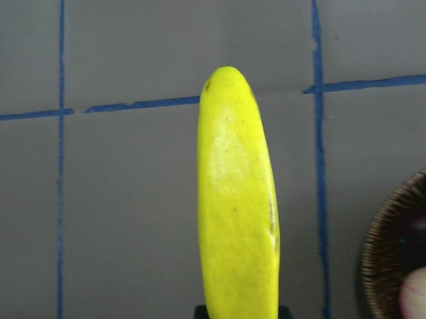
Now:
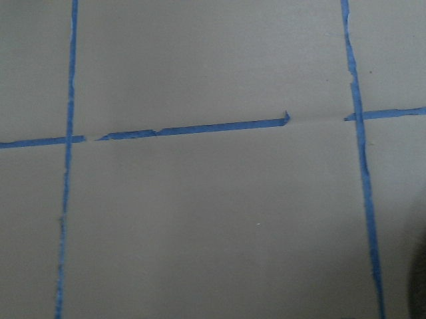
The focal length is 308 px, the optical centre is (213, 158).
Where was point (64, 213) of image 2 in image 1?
[59, 176]
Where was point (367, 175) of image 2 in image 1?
[320, 151]
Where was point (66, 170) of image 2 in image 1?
[60, 139]
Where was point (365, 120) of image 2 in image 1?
[325, 93]
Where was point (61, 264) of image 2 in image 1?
[59, 218]
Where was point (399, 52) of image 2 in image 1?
[373, 13]
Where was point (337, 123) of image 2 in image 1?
[296, 96]
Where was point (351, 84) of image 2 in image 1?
[313, 54]
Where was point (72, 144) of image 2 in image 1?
[63, 116]
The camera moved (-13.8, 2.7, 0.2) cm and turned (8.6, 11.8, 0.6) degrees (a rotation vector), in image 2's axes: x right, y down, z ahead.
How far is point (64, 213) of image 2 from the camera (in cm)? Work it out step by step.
In image 1: (59, 176)
Lens distortion: small
Corrected for the turn = (59, 176) rotated by (-8.6, -11.8, -0.6) degrees = (-35, 232)
Shift in x = -35 - 64 = -99 px
Pixels from centre = -35 - 213 = -248 px
Depth = (focal length * move right - pixels from centre * move ahead) / shift = (308 * (-13.8) - (-248) * 0.2) / (-99) = (-4250.4 - (-49.6)) / (-99) = -4200.8 / (-99) = 42.4 cm
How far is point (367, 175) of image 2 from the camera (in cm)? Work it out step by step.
In image 1: (320, 151)
Lens distortion: small
Corrected for the turn = (320, 151) rotated by (-8.6, -11.8, -0.6) degrees = (253, 196)
Shift in x = 253 - 367 = -114 px
Pixels from centre = 253 - 213 = 40 px
Depth = (focal length * move right - pixels from centre * move ahead) / shift = (308 * (-13.8) - 40 * 0.2) / (-114) = (-4250.4 - 8) / (-114) = -4258.4 / (-114) = 37.4 cm
